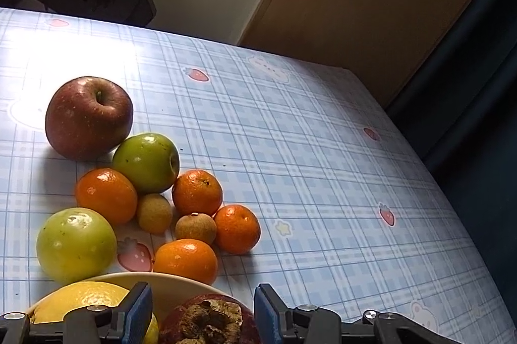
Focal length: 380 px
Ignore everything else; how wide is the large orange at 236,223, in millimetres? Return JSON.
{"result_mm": 32}
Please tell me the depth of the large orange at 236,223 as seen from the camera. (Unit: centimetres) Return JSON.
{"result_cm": 26.8}
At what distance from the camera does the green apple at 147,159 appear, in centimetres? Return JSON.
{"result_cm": 25.8}
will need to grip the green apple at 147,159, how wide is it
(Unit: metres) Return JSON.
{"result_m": 0.047}
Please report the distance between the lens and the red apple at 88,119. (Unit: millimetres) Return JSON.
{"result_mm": 241}
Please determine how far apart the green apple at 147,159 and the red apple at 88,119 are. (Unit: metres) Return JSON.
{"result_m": 0.050}
